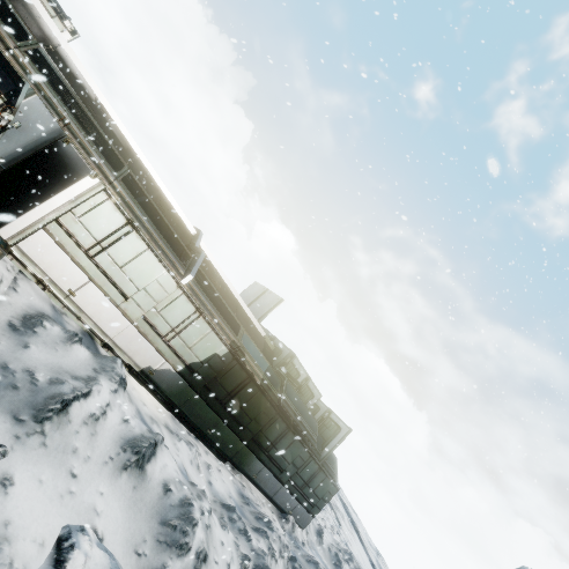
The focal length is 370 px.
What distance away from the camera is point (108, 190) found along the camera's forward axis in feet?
32.1

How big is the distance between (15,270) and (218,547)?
8.19m

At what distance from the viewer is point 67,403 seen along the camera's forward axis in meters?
6.95

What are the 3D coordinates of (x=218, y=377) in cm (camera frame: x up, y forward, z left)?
(-329, 1359, 241)

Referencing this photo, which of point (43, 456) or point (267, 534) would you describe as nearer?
point (43, 456)

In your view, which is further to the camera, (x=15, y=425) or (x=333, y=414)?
(x=333, y=414)

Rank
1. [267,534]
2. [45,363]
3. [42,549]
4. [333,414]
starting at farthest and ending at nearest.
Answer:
1. [333,414]
2. [267,534]
3. [45,363]
4. [42,549]

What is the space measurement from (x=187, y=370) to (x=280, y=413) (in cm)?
492

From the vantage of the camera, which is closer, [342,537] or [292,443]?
[292,443]

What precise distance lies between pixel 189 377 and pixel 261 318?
8279mm

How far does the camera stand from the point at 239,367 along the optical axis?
13958 mm

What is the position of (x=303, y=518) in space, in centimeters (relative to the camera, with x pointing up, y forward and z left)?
(-1124, 1880, -90)

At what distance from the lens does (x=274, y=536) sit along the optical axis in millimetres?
12964

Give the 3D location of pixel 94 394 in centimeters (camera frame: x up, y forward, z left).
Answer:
(-226, 788, 396)

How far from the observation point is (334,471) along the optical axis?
20064mm

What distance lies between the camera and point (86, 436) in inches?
285

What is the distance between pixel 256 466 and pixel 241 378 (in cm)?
446

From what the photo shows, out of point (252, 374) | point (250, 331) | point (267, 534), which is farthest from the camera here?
point (250, 331)

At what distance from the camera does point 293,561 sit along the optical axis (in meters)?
14.3

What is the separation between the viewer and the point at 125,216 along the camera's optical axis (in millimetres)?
10231

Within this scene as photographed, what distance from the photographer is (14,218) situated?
9.06 m

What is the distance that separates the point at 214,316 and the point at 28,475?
7.83m

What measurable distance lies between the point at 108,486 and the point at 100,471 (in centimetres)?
31
